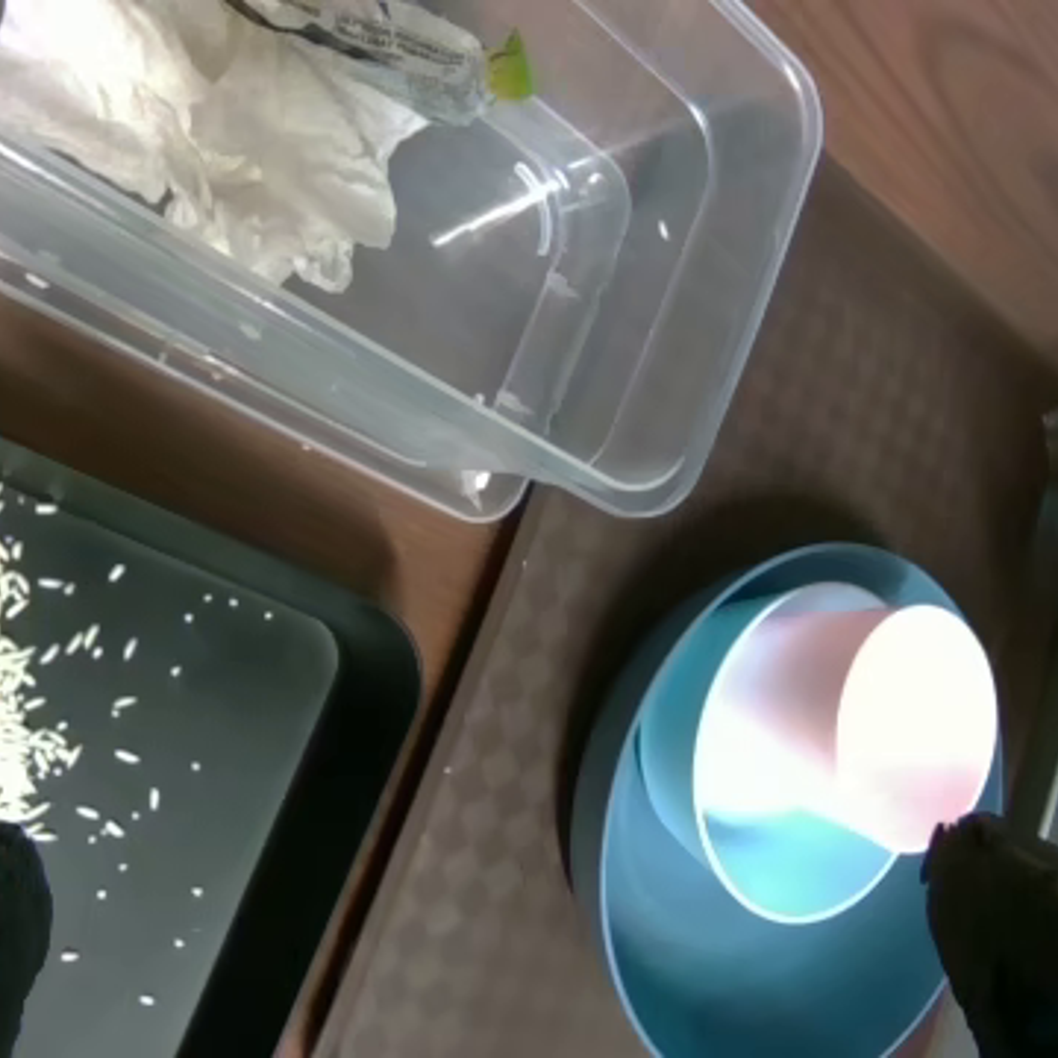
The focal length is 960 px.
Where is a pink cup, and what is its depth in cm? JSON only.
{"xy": [847, 718], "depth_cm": 28.1}
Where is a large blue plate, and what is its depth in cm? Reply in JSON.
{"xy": [739, 983], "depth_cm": 37.6}
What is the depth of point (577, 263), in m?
0.328
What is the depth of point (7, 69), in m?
0.223
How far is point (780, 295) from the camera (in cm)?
38.8
